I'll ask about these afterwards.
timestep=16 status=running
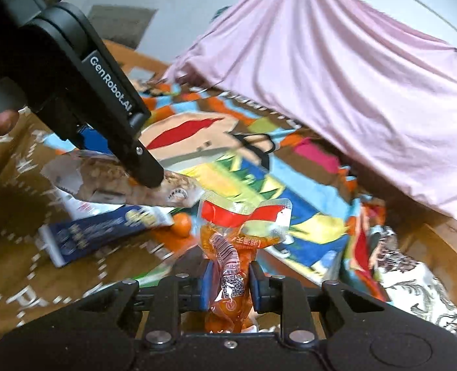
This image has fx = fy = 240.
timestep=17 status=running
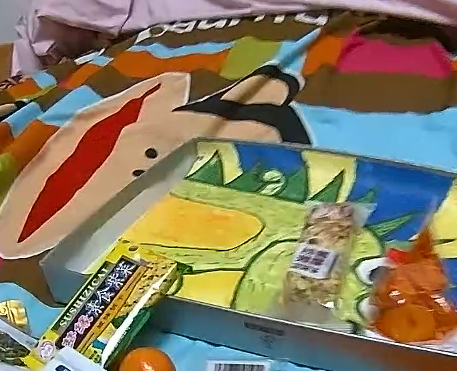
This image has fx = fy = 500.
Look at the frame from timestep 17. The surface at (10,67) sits 89.6cm from the camera.
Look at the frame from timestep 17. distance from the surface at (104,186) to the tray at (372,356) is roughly 32.7cm
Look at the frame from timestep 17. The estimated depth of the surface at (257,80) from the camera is 59.4cm.
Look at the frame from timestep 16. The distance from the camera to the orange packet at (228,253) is 13.1cm.
